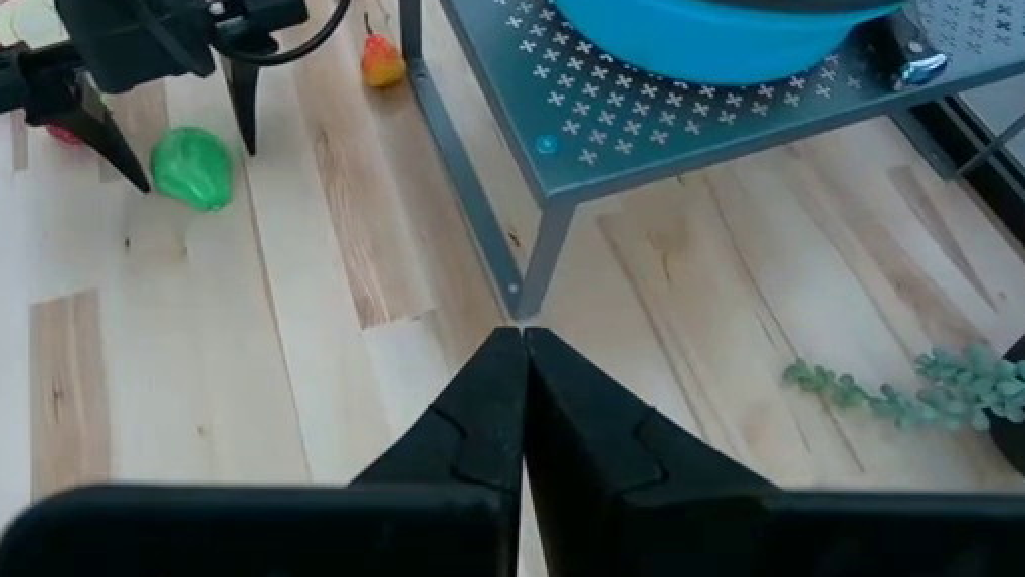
Would it be wrong to say the part of the blue bowl at (x=698, y=21) is in the left half of the picture?
Options: yes | no
Answer: yes
Turning the photo upside down by flipping it top to bottom, on which side would the bright green toy fruit at (x=189, y=155) appear, right or left?
Options: left | right
Answer: left
